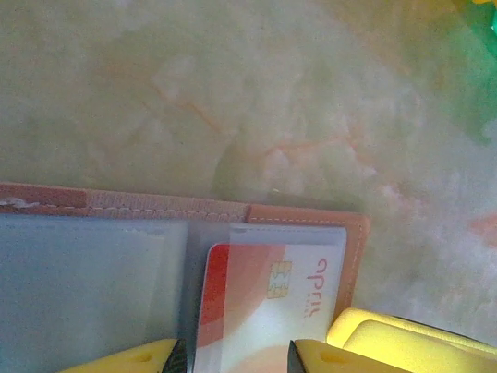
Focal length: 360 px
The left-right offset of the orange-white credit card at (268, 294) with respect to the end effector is 0.9 cm right.
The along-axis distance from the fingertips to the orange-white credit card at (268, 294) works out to 1.4 cm.
